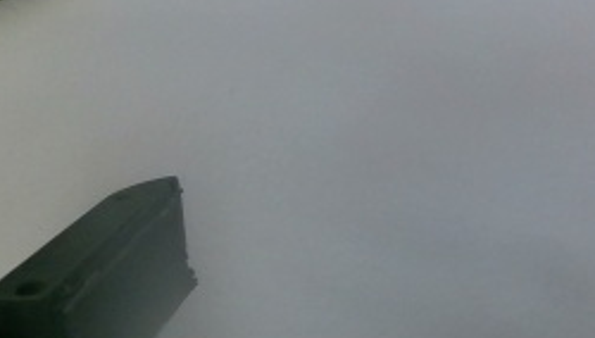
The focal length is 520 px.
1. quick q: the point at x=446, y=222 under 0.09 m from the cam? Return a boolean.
false
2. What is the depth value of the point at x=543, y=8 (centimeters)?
about 29.9 cm
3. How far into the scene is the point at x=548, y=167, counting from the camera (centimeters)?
about 20.1 cm
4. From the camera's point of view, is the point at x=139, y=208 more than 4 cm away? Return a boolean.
true
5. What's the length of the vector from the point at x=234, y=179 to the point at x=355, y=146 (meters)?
about 0.055 m
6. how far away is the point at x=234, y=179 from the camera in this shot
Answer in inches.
about 9.1 in
